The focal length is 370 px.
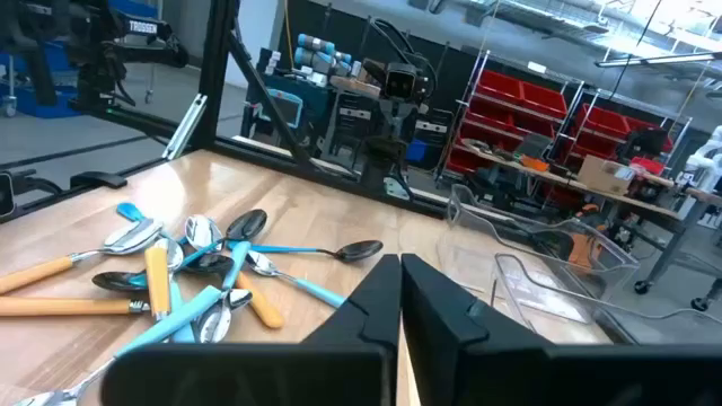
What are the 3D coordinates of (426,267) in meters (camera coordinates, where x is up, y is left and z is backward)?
(-0.016, -0.017, -0.094)

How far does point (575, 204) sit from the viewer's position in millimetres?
3141

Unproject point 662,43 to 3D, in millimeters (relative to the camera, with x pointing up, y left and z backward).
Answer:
(1858, -3472, -4190)

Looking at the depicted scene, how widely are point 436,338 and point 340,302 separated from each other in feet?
1.069

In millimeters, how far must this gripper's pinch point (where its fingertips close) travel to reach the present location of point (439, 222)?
643

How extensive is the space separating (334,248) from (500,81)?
4.136 metres

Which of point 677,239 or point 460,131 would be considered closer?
point 677,239

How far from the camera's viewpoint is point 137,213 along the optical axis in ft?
1.438

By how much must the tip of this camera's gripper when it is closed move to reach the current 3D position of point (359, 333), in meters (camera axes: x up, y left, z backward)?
(-0.003, 0.011, 0.048)

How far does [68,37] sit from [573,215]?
126.29 inches

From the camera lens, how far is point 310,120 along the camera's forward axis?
2.700 meters

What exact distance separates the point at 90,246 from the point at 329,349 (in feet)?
1.402

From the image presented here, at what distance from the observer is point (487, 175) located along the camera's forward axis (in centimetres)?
328.1

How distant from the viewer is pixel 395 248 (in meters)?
0.567

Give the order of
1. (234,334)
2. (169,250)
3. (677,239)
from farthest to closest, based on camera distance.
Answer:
1. (677,239)
2. (169,250)
3. (234,334)

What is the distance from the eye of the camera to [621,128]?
13.070 ft

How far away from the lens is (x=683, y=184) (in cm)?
273.2

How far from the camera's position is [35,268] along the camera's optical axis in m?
0.304

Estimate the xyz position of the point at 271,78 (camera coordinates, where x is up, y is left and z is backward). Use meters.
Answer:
(0.895, 0.646, -2.596)

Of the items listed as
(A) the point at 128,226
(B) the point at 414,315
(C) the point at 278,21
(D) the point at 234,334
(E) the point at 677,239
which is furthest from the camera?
(C) the point at 278,21

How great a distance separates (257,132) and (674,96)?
478.8 centimetres

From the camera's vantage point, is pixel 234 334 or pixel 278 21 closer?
pixel 234 334

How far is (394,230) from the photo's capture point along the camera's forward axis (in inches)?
24.88

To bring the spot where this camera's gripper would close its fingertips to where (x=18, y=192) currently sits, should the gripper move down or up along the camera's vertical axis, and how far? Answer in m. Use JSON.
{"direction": "up", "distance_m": 0.031}

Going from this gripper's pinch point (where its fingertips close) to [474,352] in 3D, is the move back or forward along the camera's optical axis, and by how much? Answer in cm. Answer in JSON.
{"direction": "back", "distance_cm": 5.4}

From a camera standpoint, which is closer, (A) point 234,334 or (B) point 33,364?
(B) point 33,364

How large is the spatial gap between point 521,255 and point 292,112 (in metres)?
2.169
